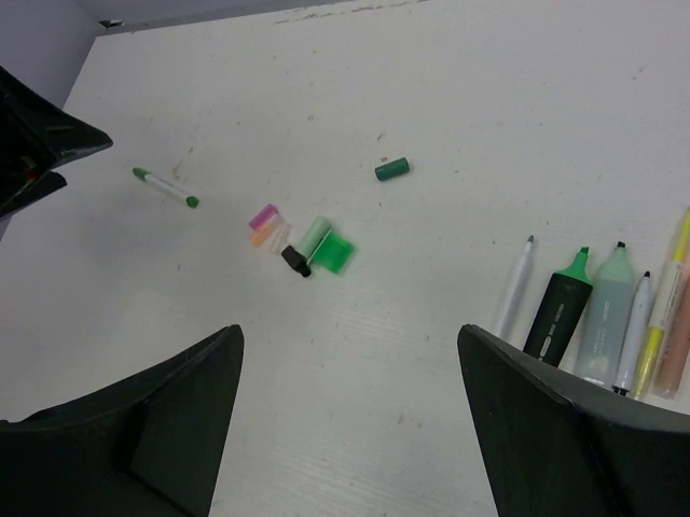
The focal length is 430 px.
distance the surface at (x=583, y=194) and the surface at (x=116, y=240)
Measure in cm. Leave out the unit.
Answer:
50.2
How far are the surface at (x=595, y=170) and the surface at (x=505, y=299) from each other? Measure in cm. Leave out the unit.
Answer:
12.4
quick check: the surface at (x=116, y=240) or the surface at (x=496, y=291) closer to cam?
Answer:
surface at (x=496, y=291)
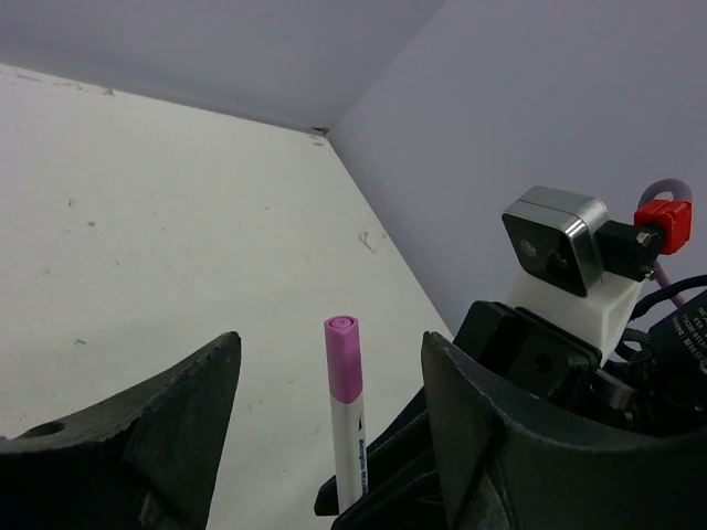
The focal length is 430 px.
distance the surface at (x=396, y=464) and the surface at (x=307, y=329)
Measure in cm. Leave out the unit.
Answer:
35.3
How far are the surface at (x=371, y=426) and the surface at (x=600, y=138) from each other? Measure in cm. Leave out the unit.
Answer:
56.6
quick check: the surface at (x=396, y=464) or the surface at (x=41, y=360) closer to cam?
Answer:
surface at (x=396, y=464)
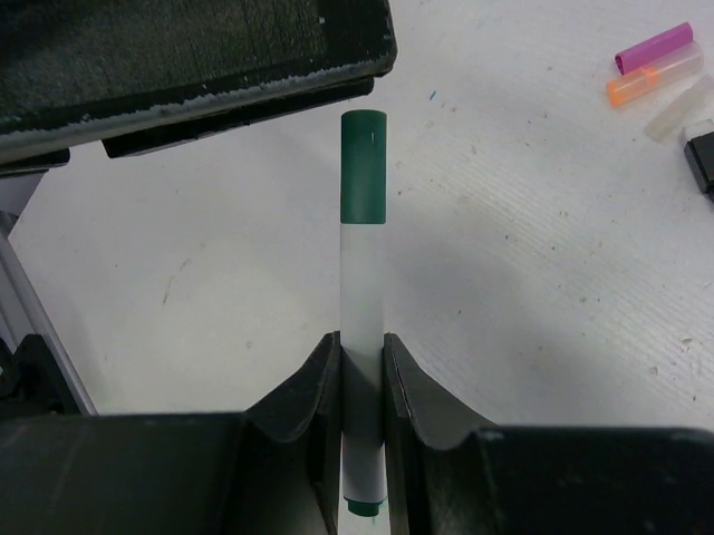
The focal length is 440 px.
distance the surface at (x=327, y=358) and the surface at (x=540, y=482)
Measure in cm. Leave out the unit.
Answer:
9.0
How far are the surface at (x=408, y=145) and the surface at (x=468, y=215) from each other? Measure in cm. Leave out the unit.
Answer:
6.1
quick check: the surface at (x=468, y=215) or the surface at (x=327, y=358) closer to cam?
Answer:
surface at (x=327, y=358)
